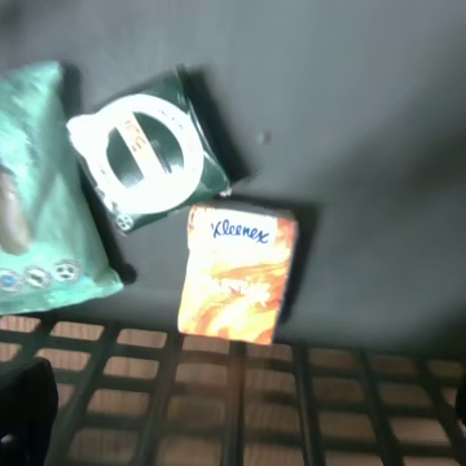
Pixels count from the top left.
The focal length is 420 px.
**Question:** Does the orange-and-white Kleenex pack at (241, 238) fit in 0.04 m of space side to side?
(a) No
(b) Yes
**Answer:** a

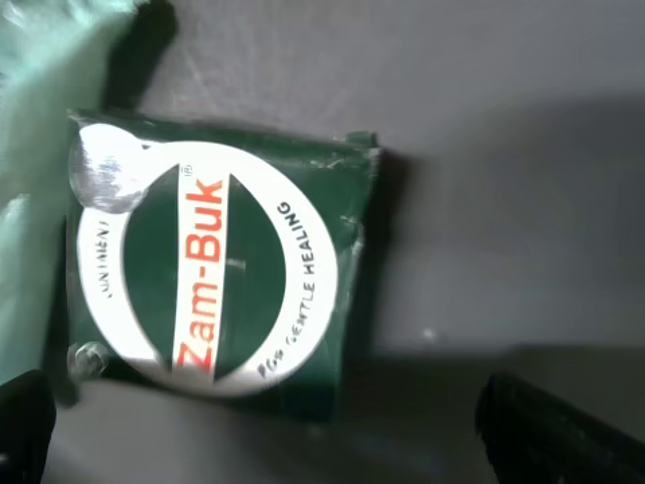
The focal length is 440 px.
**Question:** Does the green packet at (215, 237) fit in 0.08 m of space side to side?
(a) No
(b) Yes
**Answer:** b

